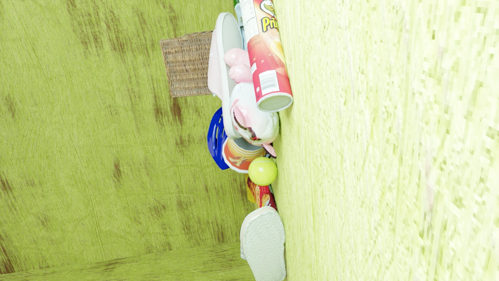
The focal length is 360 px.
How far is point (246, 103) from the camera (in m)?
0.634
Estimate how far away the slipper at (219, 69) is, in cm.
77.7
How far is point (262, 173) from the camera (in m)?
0.772
